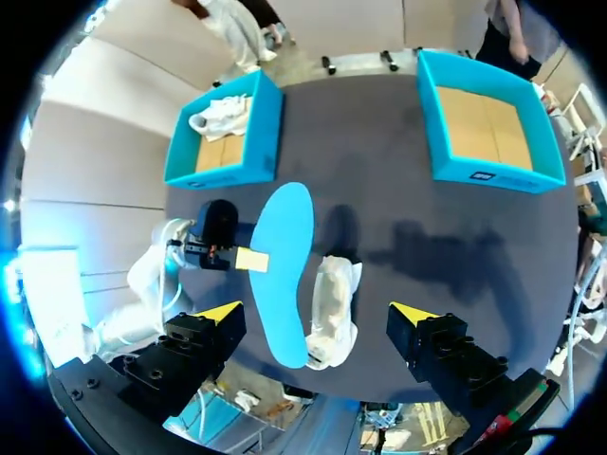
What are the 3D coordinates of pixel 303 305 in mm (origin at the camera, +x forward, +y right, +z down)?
(499, -33, 190)

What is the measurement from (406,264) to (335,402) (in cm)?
77.0

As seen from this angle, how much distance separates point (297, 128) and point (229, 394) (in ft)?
8.96

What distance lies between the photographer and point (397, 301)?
0.43m

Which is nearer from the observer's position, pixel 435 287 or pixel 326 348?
pixel 326 348

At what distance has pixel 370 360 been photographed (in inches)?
17.35

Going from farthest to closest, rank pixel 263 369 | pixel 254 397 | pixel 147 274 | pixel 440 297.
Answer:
pixel 254 397, pixel 263 369, pixel 440 297, pixel 147 274

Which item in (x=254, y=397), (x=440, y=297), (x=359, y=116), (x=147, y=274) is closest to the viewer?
(x=147, y=274)

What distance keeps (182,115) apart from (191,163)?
0.643 feet

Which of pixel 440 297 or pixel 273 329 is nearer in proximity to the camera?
pixel 273 329

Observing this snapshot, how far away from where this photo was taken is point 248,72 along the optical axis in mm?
1486

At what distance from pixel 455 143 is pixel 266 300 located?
0.53m

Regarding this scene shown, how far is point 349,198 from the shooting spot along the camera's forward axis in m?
0.46

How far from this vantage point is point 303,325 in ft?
1.64

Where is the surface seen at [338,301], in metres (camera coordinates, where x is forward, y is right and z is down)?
(0.394, 0.044, 0.142)

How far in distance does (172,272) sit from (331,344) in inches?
14.17

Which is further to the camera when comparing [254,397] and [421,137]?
[254,397]

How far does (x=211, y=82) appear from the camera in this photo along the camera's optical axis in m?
1.53

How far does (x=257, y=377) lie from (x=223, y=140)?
1.95 meters

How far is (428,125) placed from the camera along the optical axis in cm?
37.4

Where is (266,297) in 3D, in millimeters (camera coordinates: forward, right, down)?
(230, -62, 78)

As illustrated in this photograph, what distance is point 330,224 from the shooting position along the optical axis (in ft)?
1.57

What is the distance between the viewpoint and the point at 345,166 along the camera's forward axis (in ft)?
1.53
